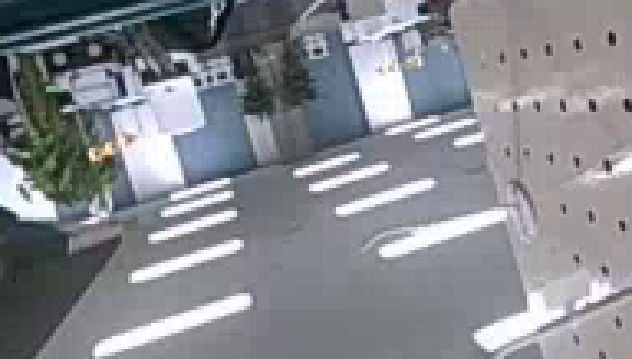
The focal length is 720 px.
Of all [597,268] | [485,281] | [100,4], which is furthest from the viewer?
[485,281]

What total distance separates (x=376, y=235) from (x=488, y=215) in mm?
798

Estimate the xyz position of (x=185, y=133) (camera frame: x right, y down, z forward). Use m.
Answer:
(-1.168, -0.440, 6.827)

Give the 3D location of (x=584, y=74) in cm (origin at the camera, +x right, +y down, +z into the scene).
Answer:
(12.1, -4.7, 30.8)

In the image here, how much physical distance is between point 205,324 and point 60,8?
458.1 cm

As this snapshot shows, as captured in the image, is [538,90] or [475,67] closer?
[538,90]

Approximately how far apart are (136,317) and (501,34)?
15.818 feet

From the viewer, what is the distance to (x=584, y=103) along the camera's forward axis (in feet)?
1.037

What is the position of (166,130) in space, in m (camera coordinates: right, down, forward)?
(-1.334, -0.466, 6.770)

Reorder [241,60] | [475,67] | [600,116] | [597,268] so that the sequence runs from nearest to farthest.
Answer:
[600,116] → [597,268] → [475,67] → [241,60]

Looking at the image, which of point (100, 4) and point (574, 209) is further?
point (574, 209)

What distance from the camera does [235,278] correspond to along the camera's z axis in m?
5.053

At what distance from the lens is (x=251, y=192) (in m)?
6.419

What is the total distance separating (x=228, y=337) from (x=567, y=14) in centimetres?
420.4

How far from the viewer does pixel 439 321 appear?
12.692 ft

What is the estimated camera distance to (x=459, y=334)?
3.687 m

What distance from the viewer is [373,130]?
6822 millimetres

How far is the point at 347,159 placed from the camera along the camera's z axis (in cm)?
659.7

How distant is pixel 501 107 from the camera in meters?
0.416

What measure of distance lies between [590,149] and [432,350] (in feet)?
11.381

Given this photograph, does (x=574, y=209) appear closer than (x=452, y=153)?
Yes

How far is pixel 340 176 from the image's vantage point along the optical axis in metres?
6.213

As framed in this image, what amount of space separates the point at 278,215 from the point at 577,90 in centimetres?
550.4
